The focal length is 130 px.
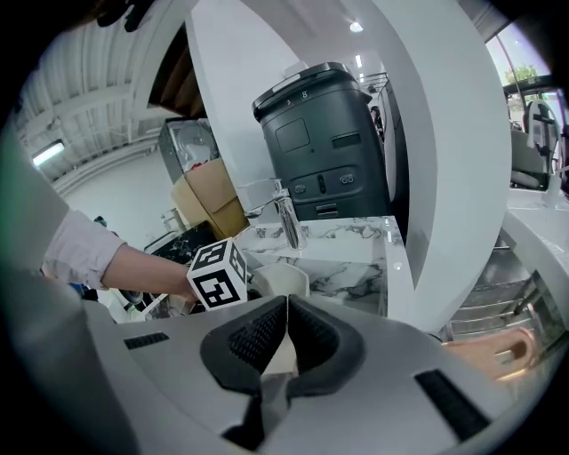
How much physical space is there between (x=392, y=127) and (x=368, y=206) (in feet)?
1.92

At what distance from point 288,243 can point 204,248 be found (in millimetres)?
200

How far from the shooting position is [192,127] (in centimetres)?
122.4

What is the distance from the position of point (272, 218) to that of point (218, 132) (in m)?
0.66

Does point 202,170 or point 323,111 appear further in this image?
point 202,170

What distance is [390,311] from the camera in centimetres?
10.1

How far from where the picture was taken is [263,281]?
1.202 ft

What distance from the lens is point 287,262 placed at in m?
0.33

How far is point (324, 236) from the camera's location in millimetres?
338

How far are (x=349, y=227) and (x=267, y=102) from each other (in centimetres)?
66.3

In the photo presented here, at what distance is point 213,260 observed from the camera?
159mm

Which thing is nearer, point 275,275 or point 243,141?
point 275,275

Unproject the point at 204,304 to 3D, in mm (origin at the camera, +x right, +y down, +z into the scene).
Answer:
(-113, 109, 156)

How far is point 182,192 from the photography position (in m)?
0.71

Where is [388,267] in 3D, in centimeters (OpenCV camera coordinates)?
(13.4, 5.4, 14.8)

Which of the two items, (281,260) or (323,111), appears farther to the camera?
(323,111)

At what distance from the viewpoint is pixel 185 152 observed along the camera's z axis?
1.20 meters

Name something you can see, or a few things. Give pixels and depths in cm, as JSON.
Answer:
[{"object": "black machine", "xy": [330, 151], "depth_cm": 52.1}, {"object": "pan", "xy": [281, 277], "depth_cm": 33.5}]
